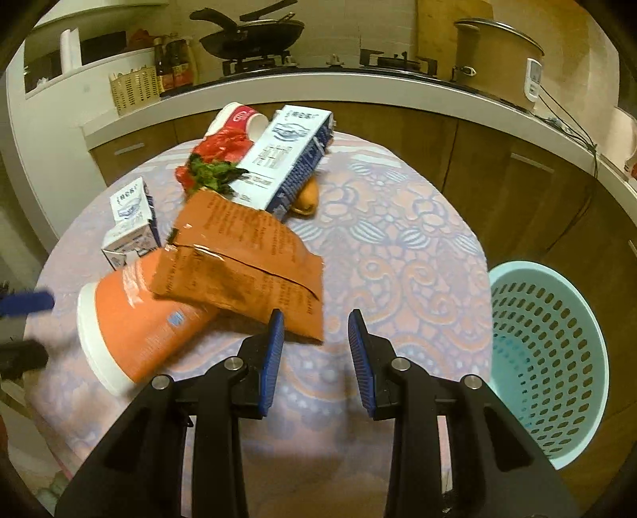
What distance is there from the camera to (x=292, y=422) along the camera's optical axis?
4.42 inches

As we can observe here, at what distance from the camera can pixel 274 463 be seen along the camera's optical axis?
0.314 ft

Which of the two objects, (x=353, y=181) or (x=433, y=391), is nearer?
(x=433, y=391)

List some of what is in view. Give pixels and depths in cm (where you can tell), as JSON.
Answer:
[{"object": "large blue-and-white carton", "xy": [287, 163], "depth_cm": 19.8}, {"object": "torn orange-brown packet", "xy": [243, 259], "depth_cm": 13.4}, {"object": "small milk carton", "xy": [131, 222]}, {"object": "pale teal perforated basket", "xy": [557, 358]}, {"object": "round table", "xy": [398, 222], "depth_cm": 21.7}]

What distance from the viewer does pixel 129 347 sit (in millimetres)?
101

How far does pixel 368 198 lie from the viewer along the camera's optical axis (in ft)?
0.786

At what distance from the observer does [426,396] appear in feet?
0.213

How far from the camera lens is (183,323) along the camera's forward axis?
0.122m

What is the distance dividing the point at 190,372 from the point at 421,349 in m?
0.147

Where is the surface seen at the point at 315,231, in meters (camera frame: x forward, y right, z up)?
(0.212, -0.002, 0.024)

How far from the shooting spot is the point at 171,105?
376mm

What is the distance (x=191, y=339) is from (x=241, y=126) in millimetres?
253

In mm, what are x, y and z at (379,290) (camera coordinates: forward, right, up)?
(168, 44, -22)

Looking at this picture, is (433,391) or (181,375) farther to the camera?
(181,375)

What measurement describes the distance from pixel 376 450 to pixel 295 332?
0.085m

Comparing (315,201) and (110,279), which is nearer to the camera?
(110,279)

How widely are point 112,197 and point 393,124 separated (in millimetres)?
456

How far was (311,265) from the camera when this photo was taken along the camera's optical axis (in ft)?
0.556
